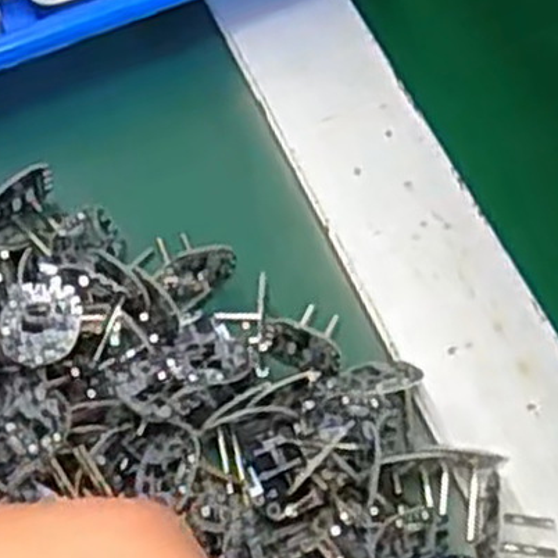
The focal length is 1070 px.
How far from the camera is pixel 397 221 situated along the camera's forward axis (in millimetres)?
345

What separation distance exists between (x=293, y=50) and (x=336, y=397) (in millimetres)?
142

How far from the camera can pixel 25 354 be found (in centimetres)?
29.0

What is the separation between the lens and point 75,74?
37.1 cm

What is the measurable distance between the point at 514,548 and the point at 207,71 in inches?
7.37

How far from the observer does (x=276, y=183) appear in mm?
349

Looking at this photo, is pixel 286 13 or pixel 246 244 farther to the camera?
pixel 286 13

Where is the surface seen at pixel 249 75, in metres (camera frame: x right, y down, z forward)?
(-0.010, -0.071, 0.371)

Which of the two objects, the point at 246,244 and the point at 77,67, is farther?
the point at 77,67

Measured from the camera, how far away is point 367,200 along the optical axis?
1.144 ft

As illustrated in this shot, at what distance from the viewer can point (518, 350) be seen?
0.325 m

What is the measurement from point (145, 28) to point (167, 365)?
0.461 feet

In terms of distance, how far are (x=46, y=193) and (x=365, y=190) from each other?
0.103m

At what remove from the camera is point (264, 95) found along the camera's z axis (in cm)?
36.9

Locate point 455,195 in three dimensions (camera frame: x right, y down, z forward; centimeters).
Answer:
(5.7, -2.7, 35.0)

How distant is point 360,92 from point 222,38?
0.052 m

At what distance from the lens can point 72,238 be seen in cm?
32.4

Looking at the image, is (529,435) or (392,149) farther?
(392,149)

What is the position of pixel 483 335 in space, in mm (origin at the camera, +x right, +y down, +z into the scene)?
(61, 17, 326)

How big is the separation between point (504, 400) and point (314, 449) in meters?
0.062

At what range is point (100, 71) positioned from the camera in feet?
1.225
